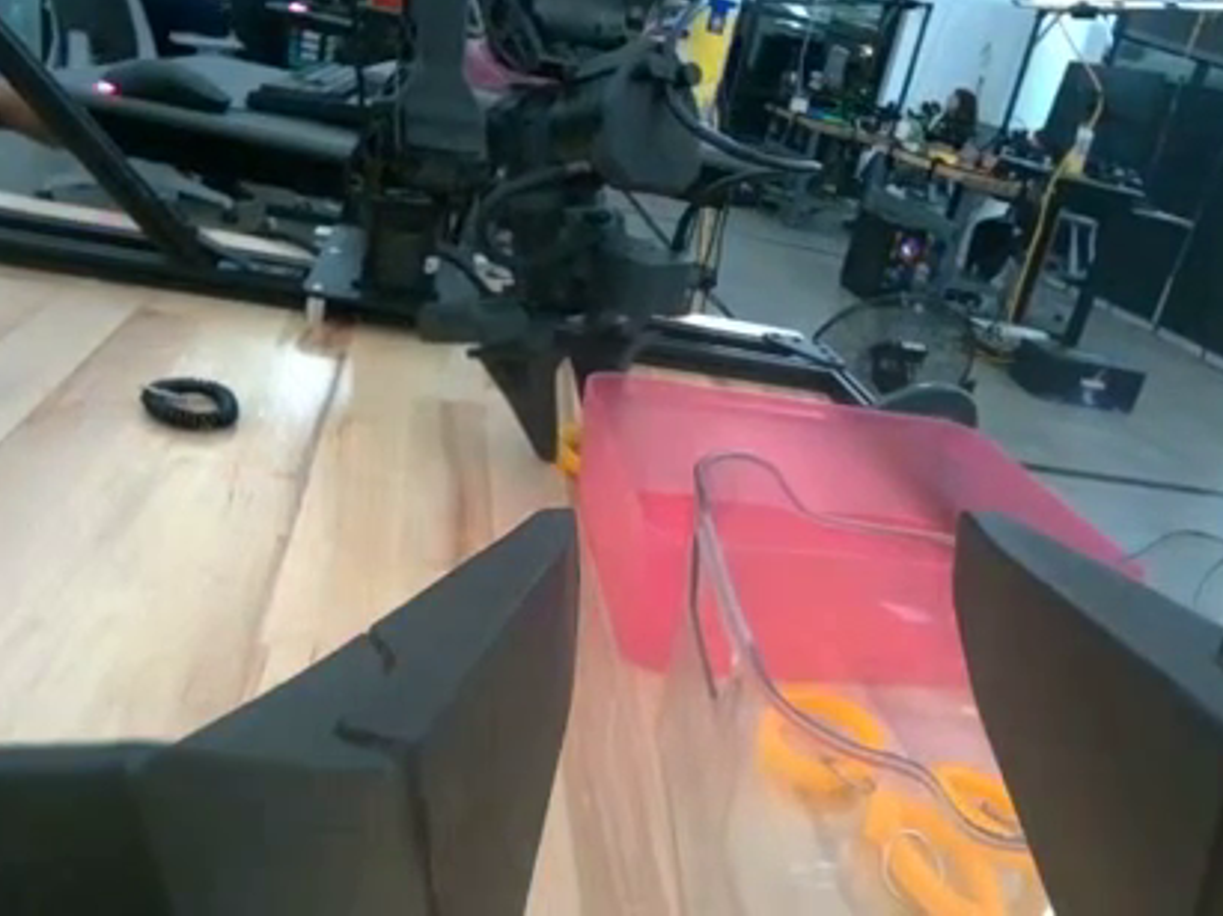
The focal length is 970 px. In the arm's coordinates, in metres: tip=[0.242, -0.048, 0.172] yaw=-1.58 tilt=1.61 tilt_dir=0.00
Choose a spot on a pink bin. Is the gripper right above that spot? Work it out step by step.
Pink bin: pixel (843, 587)
Spot straight below the gripper: below the image
Offset right in the image ≈ 0.092 m
Offset up in the image ≈ 0.258 m
Image right, in the arm's axes = (cos(yaw), sin(yaw)) = (cos(-1.58), sin(-1.58)) = (-0.009, -1.000)
Image up, in the arm's axes = (-sin(yaw), cos(yaw)) = (1.000, -0.009)
Move = offset right * image right + offset up * image up = 0.092 * (-0.009, -1.000) + 0.258 * (1.000, -0.009) = (0.257, -0.094) m
New position = tip + move = (0.242, -0.048) + (0.257, -0.094) = (0.499, -0.142) m
Length of the move = sqrt(0.257^2 + (-0.094)^2) = 0.274 m
Lined up (within 0.02 m)? 0.274 >= 0.02, so no
